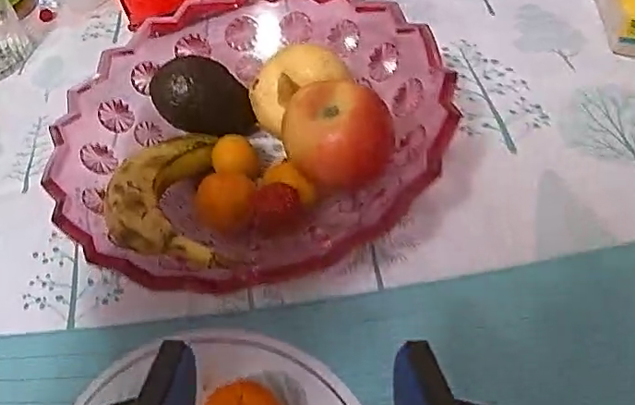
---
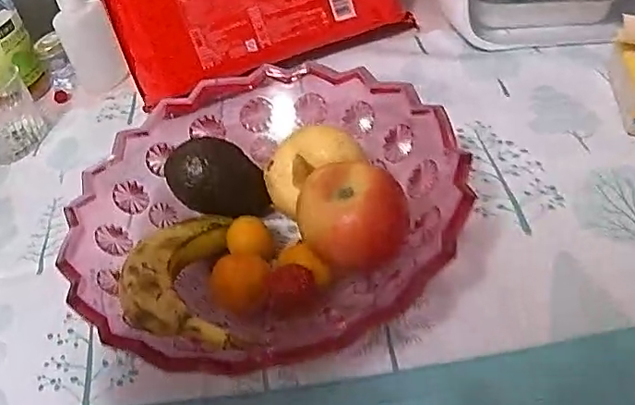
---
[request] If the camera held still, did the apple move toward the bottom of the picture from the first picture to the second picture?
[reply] yes
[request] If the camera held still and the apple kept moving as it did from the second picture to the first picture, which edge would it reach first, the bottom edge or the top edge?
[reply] the top edge
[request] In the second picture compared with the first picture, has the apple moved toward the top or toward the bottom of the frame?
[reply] toward the bottom
